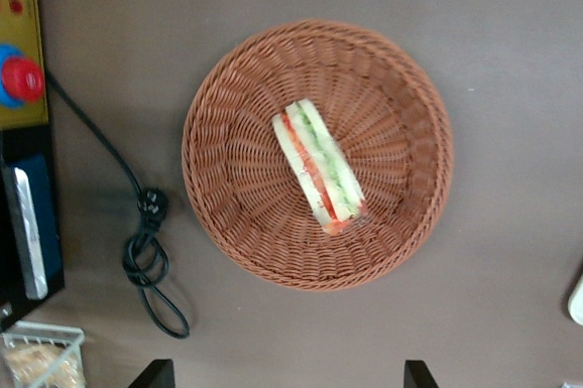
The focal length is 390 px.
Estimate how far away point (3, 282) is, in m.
0.429
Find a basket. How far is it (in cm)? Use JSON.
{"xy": [399, 246], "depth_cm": 45.5}
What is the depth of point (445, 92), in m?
0.439
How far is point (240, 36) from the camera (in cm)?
42.5
